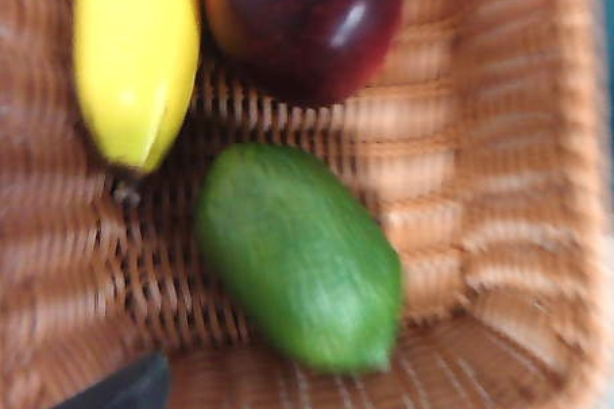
Q1. Report the horizontal and vertical correction that brings the gripper in line with the banana at (138, 16). Use cm.
A1. Left 8.2cm and up 6.3cm.

Q2. Check the distance from my fingertips to the basket at (495, 234). Use cm.
A2. Roughly 12.3cm.

Q3. You're trying to reach the avocado at (300, 257). Move left or right?
A3. Left.

Q4. What's the z-distance of the avocado at (300, 257) from the camera, in cm?
A4. Roughly 19.4cm.

